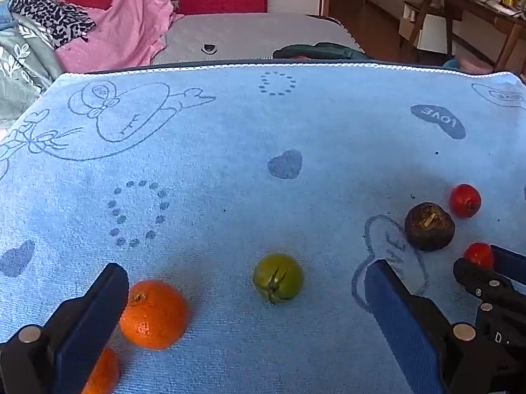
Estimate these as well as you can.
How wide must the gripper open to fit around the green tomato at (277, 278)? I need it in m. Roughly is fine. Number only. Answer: 0.03
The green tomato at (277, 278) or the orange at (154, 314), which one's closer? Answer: orange
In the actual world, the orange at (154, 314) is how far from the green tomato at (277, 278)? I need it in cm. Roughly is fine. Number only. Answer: 7
